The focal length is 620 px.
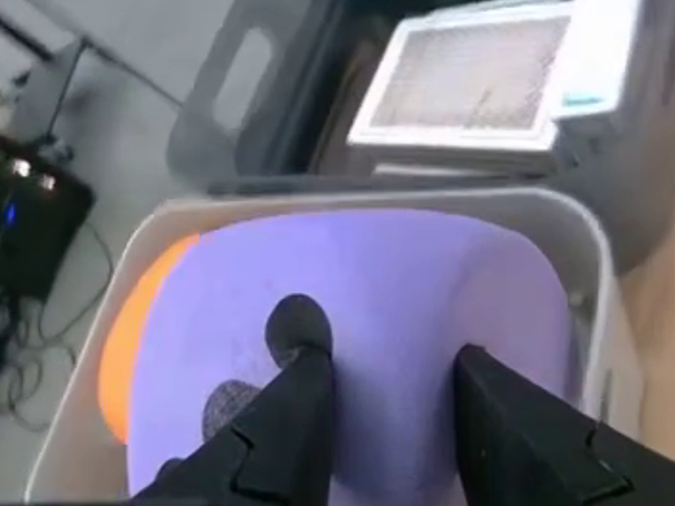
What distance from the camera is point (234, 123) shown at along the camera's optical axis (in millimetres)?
303

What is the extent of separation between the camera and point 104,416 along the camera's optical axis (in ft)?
0.755

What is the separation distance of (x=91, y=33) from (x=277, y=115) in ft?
9.935

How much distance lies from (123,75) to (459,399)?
2722mm

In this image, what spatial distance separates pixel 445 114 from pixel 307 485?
190mm

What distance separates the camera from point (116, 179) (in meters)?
2.201

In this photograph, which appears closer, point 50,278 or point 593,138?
point 593,138

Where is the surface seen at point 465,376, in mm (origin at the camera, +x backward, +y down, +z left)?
(-94, 19, -19)

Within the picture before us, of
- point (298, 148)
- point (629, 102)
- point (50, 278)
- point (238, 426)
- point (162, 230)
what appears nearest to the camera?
point (238, 426)

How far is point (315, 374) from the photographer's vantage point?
92 mm

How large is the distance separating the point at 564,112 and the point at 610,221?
0.039m

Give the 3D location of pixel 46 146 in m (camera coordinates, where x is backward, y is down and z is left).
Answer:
(-2.459, -0.426, 1.165)

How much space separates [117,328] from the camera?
226 mm

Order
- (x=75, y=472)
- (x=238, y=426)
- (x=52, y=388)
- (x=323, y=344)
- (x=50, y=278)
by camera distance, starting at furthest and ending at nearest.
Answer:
(x=50, y=278), (x=52, y=388), (x=75, y=472), (x=323, y=344), (x=238, y=426)

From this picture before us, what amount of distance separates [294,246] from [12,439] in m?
2.117

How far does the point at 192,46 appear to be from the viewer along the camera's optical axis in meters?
2.308

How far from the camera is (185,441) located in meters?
0.119

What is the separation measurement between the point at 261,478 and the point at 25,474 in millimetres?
2030

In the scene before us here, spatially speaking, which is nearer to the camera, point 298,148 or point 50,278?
point 298,148

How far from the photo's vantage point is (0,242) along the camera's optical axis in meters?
2.032

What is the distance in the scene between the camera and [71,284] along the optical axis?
2.066m

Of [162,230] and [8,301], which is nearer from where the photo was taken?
[162,230]

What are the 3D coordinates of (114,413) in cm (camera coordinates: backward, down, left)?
(-20.9, 5.5, 7.6)
